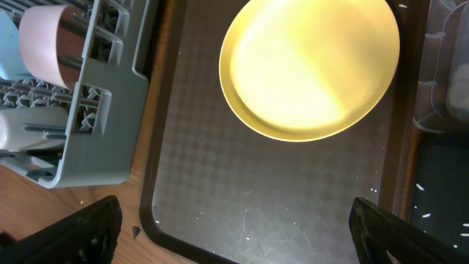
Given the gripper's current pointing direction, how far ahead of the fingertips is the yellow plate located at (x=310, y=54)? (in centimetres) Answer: Approx. 20.8 cm.
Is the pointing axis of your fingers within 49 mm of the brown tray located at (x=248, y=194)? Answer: No
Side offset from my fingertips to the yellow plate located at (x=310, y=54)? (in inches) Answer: From here, 3.4 in right.
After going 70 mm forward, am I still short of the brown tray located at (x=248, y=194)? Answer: Yes
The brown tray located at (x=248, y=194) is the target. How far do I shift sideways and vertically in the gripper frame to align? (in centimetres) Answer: Shift 1.8 cm right and 11.6 cm down.
